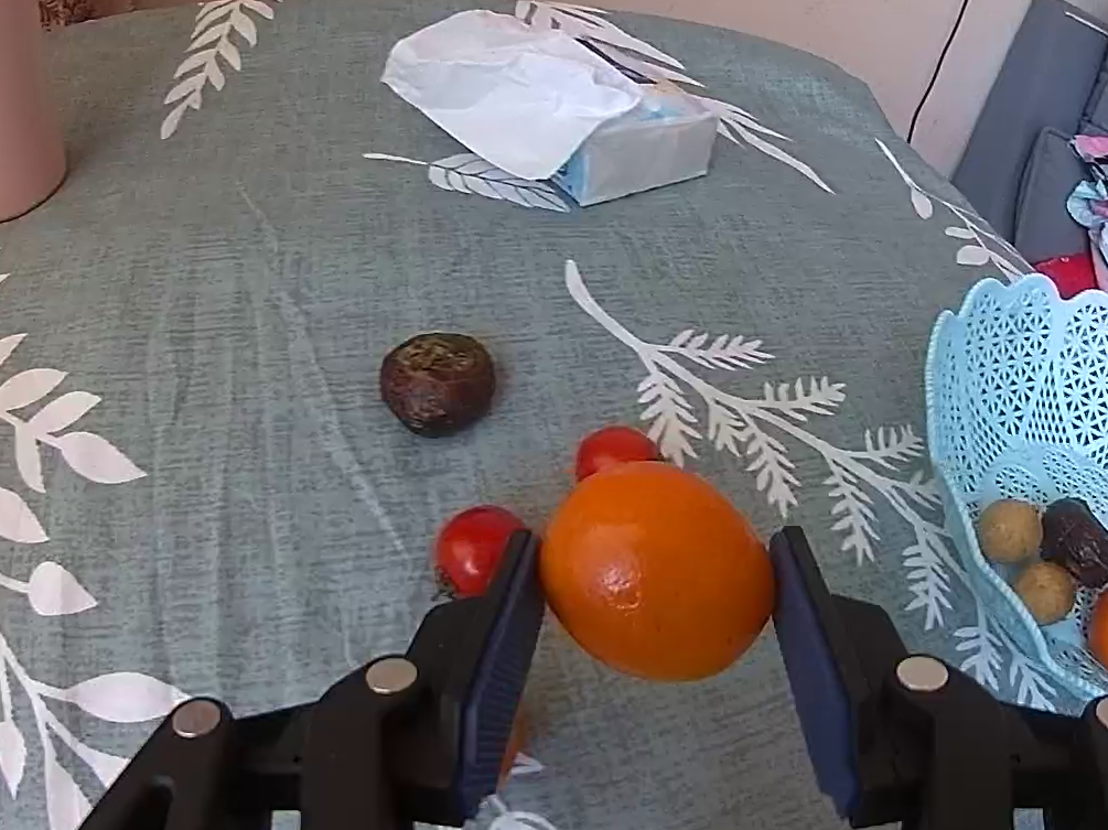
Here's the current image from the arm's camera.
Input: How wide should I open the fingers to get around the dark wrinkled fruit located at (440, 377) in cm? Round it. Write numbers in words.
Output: Four centimetres
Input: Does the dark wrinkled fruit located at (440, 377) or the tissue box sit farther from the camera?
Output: The tissue box
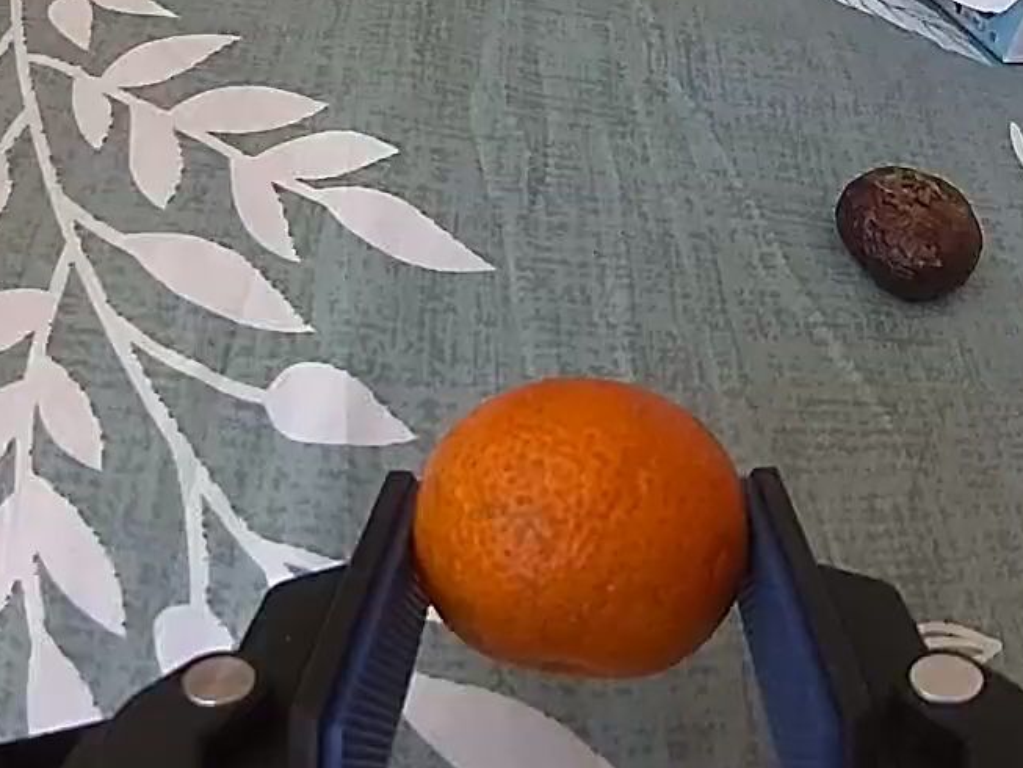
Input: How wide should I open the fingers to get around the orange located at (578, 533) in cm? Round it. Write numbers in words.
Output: Four centimetres
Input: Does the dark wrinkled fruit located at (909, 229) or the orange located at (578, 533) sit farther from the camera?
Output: The dark wrinkled fruit
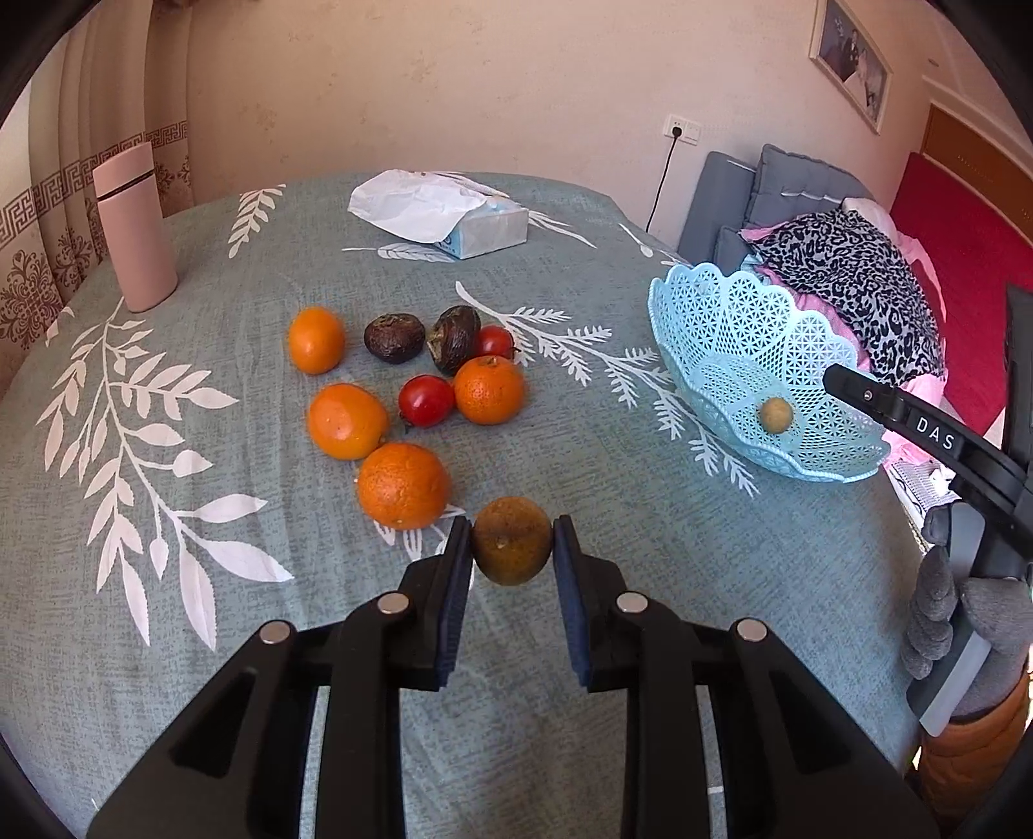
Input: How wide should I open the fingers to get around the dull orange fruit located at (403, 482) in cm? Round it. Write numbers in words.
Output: Four centimetres
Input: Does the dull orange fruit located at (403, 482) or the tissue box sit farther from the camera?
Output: The tissue box
